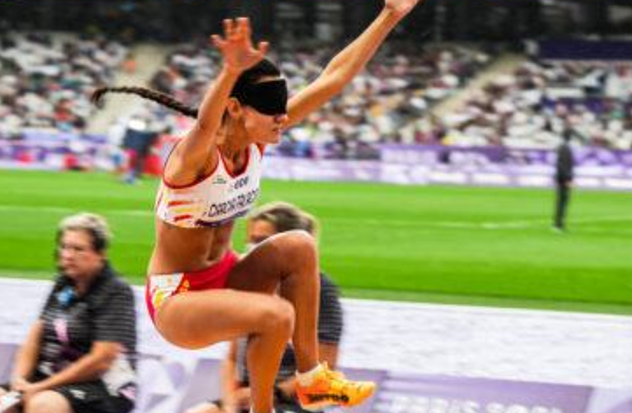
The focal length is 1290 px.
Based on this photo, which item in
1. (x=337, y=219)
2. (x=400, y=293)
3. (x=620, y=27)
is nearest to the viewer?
(x=400, y=293)

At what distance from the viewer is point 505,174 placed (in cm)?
3299

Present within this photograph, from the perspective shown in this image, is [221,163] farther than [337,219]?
No

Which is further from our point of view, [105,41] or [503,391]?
[105,41]

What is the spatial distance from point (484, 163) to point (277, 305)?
30.0 meters

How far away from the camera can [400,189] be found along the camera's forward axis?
102 feet

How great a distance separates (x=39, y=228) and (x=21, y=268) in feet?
14.3

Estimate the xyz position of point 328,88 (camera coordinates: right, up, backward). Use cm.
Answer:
(5, 45, -496)

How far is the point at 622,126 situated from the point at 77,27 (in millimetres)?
19901

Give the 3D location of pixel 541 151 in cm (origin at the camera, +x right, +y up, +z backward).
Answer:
(596, 145, -3417)

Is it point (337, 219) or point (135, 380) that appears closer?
point (135, 380)

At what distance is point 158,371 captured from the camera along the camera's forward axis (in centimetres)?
928

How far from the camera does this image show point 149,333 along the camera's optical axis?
11.2 metres

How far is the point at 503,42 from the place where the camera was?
142ft

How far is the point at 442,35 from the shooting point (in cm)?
4389

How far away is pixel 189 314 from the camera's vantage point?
186 inches

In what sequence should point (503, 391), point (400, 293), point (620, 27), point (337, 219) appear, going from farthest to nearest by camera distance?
point (620, 27) > point (337, 219) > point (400, 293) > point (503, 391)

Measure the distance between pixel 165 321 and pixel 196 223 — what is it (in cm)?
41

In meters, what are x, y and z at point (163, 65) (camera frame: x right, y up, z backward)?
(-5.21, 4.81, -44.43)

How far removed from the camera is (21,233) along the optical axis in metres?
19.4

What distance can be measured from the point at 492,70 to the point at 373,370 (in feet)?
113

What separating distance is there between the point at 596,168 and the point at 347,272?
17738mm

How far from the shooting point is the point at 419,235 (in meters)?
20.2
